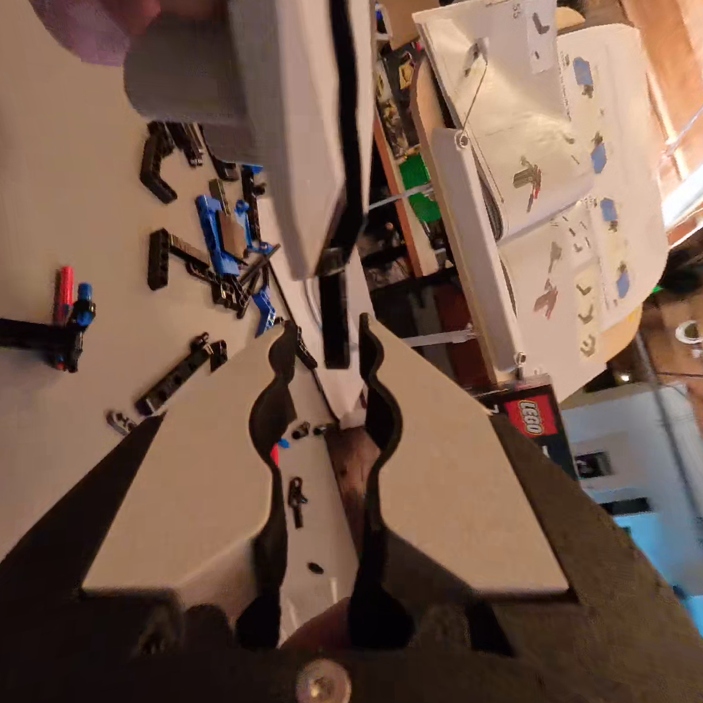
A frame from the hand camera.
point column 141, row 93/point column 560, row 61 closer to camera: Point column 141, row 93
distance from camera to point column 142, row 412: 216 mm
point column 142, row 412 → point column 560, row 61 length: 464 mm
